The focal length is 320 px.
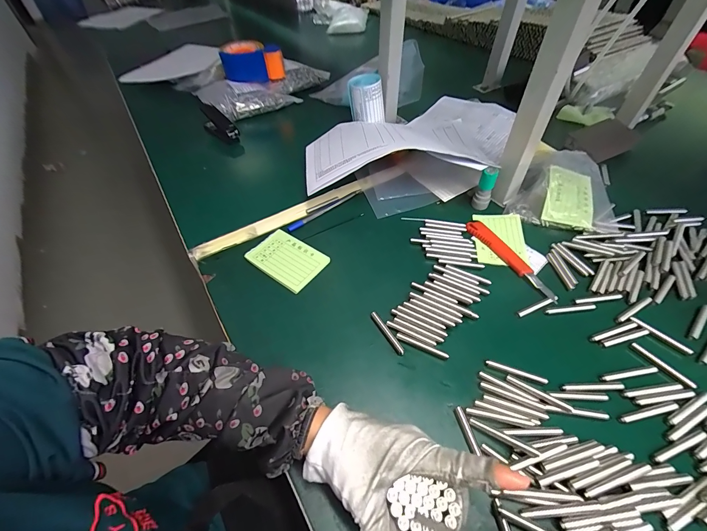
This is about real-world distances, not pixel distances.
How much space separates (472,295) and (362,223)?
0.190 m

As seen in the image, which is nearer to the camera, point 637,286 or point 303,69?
point 637,286

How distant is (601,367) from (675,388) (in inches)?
2.53

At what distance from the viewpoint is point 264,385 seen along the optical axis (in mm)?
269

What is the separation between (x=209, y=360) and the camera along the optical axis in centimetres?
27.6

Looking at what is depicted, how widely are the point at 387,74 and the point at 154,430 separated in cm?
64.0

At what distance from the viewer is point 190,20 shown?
1.499 metres

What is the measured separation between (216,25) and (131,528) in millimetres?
1812

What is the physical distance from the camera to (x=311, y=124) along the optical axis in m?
0.783

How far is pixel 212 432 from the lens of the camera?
0.868ft

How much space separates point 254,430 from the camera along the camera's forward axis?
0.257m

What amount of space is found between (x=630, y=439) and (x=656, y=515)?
5.5 cm

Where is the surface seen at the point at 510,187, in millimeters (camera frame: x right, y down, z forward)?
(237, -118, 489)

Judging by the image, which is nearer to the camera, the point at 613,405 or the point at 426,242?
the point at 613,405

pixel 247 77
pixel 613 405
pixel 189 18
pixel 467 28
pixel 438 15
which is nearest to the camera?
pixel 613 405

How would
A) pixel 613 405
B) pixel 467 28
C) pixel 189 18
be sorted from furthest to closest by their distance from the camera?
pixel 189 18
pixel 467 28
pixel 613 405

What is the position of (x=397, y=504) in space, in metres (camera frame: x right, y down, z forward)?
(0.030, 0.163, 0.221)

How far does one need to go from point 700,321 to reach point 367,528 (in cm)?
42.8

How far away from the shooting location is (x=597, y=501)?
25.4 centimetres

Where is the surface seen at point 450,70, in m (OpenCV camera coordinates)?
(0.359, -0.720, 1.195)

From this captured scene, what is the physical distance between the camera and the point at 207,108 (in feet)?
2.345

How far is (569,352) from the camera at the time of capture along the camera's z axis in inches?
13.67

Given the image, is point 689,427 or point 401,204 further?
point 401,204
